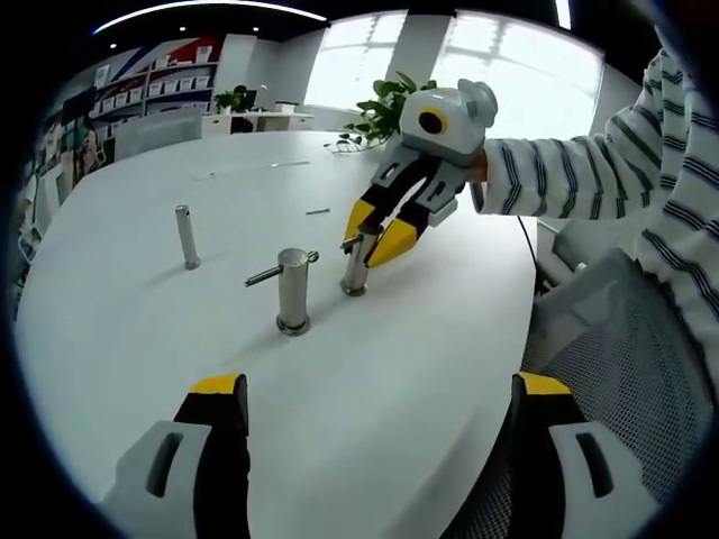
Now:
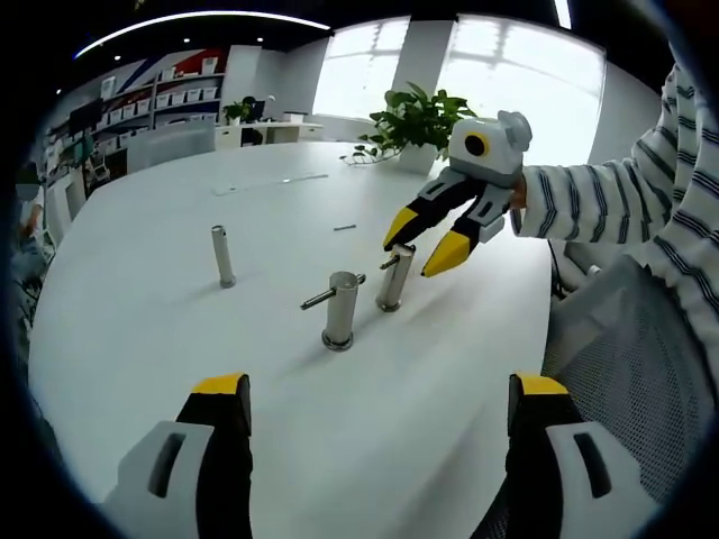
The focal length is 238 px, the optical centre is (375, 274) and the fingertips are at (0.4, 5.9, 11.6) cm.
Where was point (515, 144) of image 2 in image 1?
[476, 118]
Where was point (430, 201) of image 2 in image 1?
[386, 188]
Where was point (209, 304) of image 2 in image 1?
[174, 286]
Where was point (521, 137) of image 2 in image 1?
[484, 110]
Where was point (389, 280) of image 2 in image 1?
[353, 262]
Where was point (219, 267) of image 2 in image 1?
[183, 248]
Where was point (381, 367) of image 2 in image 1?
[338, 354]
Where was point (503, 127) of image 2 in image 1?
[464, 101]
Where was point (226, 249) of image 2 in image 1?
[190, 229]
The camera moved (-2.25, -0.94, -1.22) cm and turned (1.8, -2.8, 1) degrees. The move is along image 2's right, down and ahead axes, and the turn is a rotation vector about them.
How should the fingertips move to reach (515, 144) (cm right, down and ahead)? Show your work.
Match in image 1: (476, 118)
Lens distortion: too large to triangulate
Depth by eye ≈ 18.3 cm
Right of the camera ≈ 14.1 cm
Down from the camera ≈ -13.1 cm
From the fingertips = (right, down, depth) - fingertips = (14.1, -13.1, 18.3) - (0.4, 5.9, 11.6) = (13.7, -19.0, 6.7) cm
Between the fingers? no
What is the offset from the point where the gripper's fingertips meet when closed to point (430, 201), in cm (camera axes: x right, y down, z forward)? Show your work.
Match in image 1: (386, 188)
Lens distortion: too large to triangulate
Depth by eye ≈ 22.8 cm
Right of the camera ≈ 5.6 cm
Down from the camera ≈ -7.3 cm
From the fingertips = (right, down, depth) - fingertips = (5.6, -7.3, 22.8) - (0.4, 5.9, 11.6) = (5.2, -13.2, 11.2) cm
Between the fingers? no
